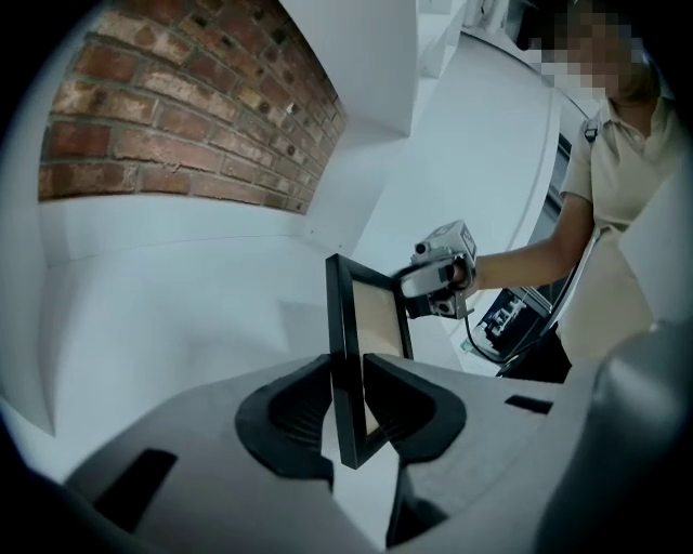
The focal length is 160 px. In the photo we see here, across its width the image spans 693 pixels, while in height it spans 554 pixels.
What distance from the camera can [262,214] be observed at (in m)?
0.417

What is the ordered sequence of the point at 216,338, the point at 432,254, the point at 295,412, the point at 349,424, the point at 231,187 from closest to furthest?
the point at 295,412, the point at 349,424, the point at 216,338, the point at 432,254, the point at 231,187

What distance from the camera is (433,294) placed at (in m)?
0.250

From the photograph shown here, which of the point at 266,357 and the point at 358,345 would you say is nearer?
the point at 358,345

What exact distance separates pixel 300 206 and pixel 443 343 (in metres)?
0.758

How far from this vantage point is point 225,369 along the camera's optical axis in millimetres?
117

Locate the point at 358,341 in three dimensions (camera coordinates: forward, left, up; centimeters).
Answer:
(11.9, -0.7, -5.0)

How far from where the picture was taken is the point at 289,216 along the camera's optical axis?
539 mm

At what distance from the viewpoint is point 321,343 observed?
8.20 inches

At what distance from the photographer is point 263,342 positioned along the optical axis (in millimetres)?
166

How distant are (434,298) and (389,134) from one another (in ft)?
1.988

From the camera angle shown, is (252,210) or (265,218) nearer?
(252,210)

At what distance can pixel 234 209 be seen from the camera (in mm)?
322

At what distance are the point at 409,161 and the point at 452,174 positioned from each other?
16.2 cm

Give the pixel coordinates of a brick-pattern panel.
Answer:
(184, 107)

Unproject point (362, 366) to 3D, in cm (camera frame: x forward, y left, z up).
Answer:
(11.1, -0.9, -6.7)

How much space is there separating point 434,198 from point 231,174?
25.18 inches

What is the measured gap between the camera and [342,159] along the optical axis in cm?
55.5
